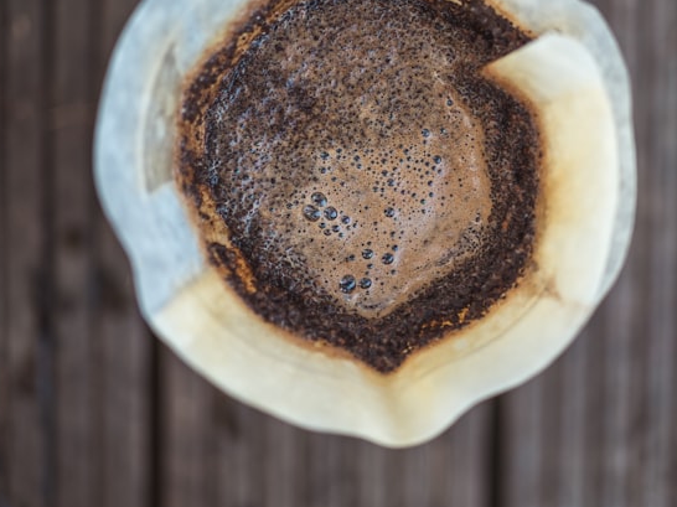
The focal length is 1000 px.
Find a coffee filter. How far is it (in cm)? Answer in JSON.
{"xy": [531, 74], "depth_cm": 23.6}
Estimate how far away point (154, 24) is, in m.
0.227
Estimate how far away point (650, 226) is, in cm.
29.9
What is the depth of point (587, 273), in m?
0.224
